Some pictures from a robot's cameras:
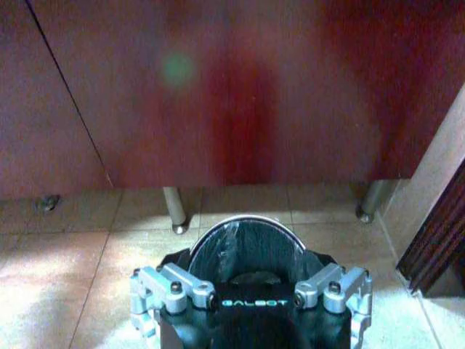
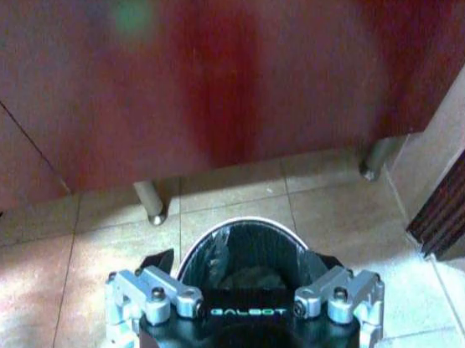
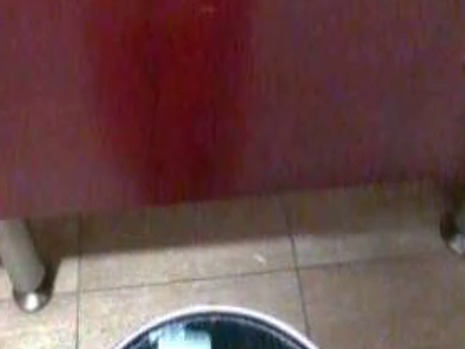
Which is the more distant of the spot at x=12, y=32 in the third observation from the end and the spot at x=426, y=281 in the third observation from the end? The spot at x=426, y=281 in the third observation from the end is further away.
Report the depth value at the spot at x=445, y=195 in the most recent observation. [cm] Its depth is about 83.4 centimeters.
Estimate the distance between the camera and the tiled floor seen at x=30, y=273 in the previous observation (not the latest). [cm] Roughly 71.7 centimeters.
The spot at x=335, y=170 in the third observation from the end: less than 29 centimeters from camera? No.
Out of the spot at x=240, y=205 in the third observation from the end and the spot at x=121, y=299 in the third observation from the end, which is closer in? The spot at x=121, y=299 in the third observation from the end is in front.
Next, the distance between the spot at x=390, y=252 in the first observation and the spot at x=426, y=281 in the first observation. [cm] They're about 11.8 centimeters apart.
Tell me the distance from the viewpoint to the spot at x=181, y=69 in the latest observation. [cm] Maybe 46.2 centimeters.
